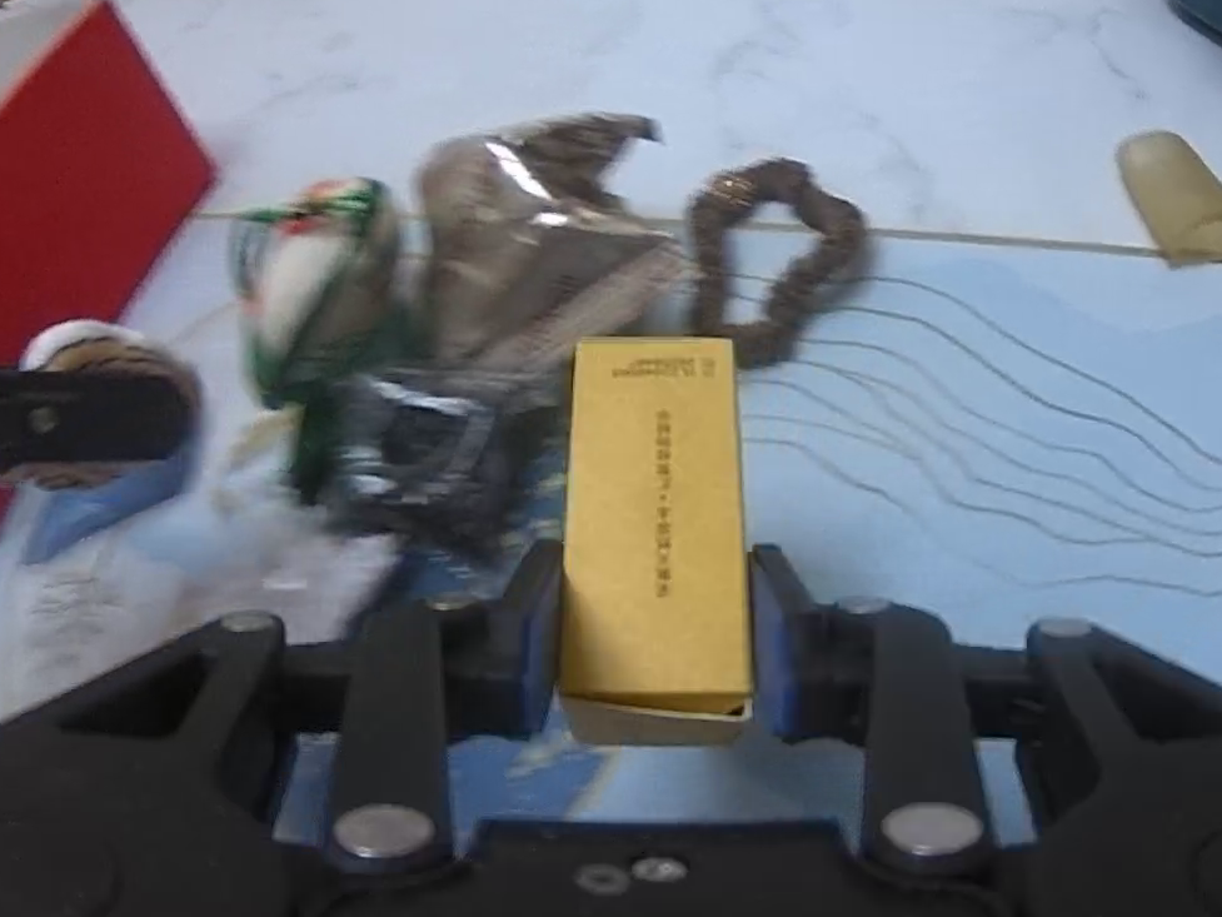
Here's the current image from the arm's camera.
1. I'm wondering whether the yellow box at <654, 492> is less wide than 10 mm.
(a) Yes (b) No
b
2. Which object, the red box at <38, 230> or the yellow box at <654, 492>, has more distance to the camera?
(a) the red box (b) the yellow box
a
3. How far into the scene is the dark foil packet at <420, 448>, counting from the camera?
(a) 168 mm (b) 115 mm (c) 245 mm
c
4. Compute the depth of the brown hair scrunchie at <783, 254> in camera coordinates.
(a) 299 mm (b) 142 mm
a
